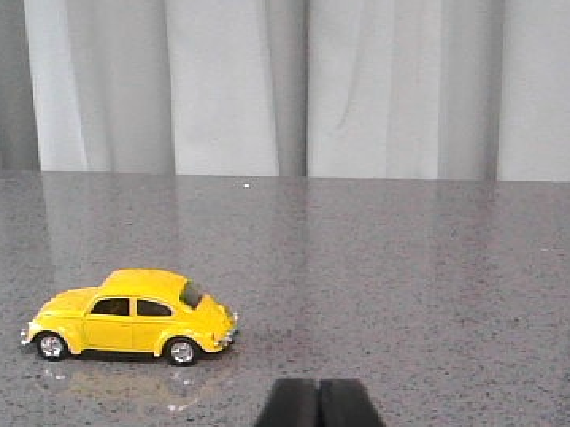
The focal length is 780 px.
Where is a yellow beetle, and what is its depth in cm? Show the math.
Location: (143, 311)
Edge pixels: (39, 312), (236, 319)
Apparent size = √((236 − 39)² + (319 − 312)²) = 197 px
Actual size ≈ 10.3 cm
Depth = focal length × actual size ÷ apparent size = 780 × 10.3 ÷ 197 = 40.8 cm
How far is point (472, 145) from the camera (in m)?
0.757
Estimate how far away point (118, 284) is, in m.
0.410
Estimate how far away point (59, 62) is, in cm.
73.3
